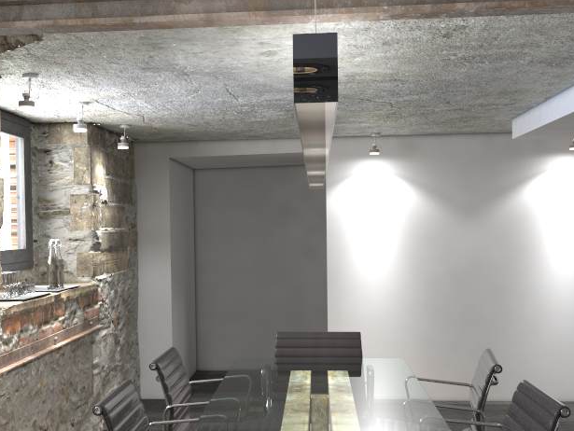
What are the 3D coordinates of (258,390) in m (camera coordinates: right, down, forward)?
(-0.13, 0.77, 3.61)

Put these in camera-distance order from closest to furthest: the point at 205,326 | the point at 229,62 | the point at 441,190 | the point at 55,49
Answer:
the point at 55,49, the point at 229,62, the point at 441,190, the point at 205,326

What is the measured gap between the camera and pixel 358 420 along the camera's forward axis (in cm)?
304

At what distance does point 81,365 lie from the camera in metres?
5.14

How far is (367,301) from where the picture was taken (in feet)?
22.2

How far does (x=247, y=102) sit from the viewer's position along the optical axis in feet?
15.7

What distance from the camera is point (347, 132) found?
6452 millimetres

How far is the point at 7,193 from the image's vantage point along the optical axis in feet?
16.4

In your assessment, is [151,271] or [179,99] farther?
[151,271]

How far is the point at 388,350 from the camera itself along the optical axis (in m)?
6.75

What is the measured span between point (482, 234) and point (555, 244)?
1.89 feet

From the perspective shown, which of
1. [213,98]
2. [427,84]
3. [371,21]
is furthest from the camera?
[213,98]

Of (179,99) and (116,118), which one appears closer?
(179,99)

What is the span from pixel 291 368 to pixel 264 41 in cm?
172

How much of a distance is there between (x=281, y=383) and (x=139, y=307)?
10.8 ft

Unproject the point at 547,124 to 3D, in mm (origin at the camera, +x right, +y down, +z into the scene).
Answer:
(1544, -538, 5067)

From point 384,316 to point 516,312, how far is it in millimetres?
1047

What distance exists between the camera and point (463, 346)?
6733 mm

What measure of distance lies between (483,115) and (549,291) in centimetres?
184

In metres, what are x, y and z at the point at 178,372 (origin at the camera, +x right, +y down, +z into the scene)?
(-0.52, 0.75, 3.91)

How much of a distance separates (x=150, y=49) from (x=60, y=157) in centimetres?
237

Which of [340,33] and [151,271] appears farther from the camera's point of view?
[151,271]

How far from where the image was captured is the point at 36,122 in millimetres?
5478
